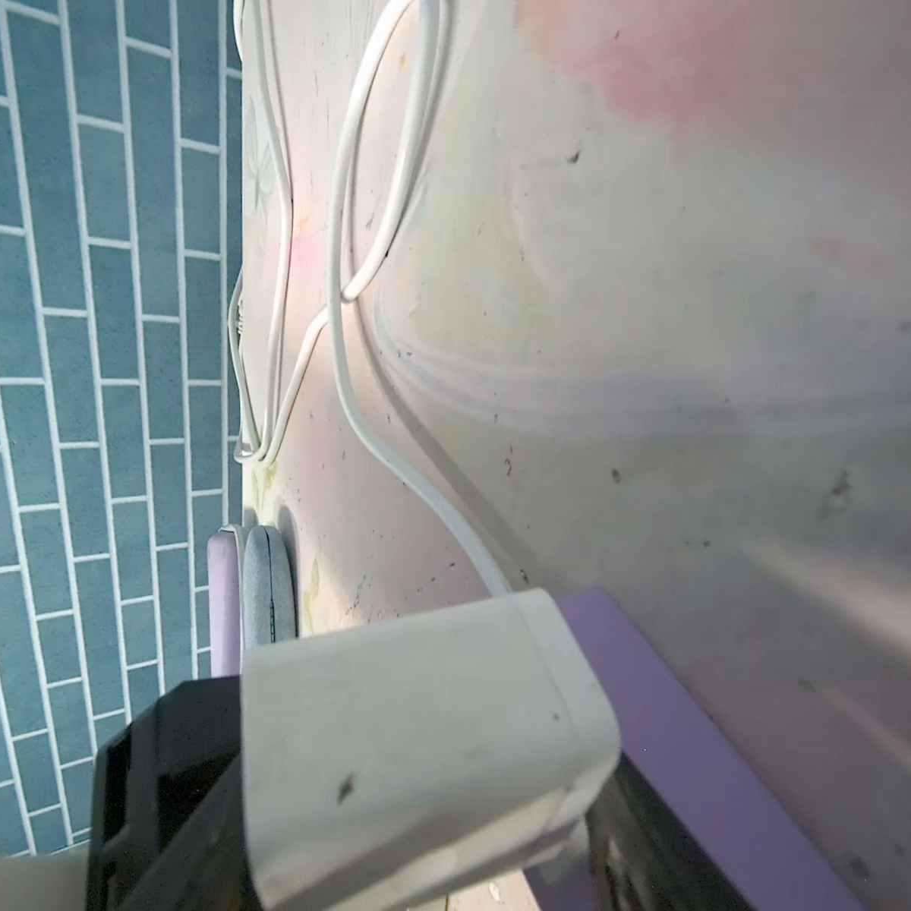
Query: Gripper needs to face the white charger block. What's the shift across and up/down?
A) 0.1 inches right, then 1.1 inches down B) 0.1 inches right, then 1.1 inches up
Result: B)
